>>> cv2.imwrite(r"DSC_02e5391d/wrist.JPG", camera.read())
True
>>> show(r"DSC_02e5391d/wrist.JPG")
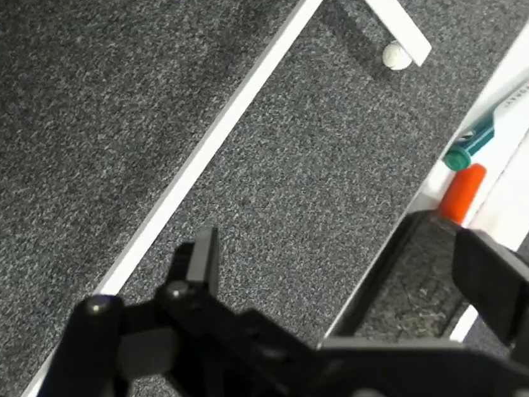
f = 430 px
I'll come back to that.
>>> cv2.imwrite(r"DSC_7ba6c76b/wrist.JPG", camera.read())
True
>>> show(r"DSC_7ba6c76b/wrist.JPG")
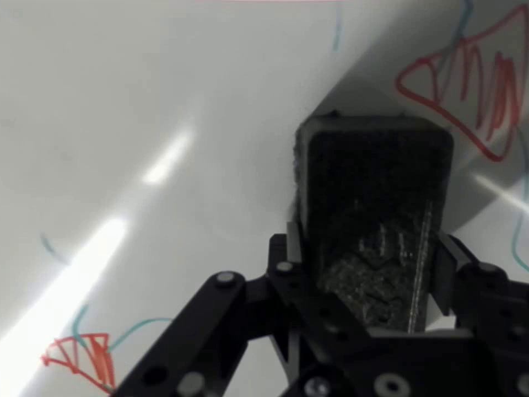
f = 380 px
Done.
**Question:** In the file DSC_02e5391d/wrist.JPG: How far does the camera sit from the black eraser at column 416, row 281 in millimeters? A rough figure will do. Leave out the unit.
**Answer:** 262

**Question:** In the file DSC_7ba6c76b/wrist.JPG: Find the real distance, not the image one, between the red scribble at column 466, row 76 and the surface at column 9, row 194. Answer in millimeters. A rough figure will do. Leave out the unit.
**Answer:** 187

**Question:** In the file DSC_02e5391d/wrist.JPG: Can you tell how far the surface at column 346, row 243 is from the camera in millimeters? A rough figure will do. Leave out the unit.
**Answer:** 1290

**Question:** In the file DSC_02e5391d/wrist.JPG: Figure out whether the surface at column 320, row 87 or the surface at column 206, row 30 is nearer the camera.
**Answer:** surface at column 206, row 30

